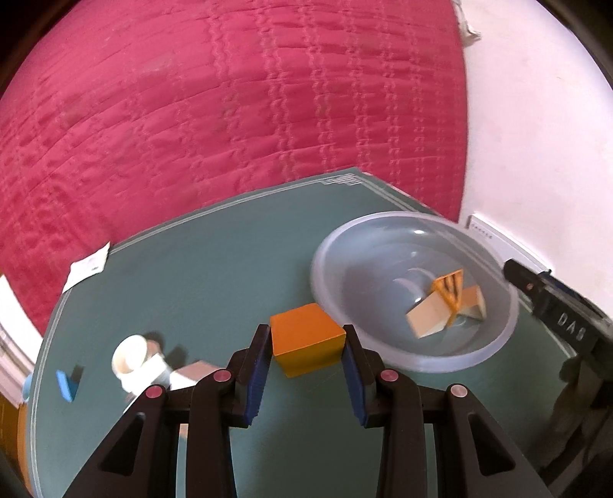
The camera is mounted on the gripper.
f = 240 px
- Can you estimate how wide the orange block at (307, 339) actually is?
- 32 mm
- Estimate depth: the wooden block at (428, 317).
(1) 193 mm
(2) 807 mm
(3) 94 mm
(4) 394 mm
- 1
- What's the depth to the orange block at (307, 339)?
(1) 99 mm
(2) 36 mm
(3) 50 mm
(4) 70 mm
- 1
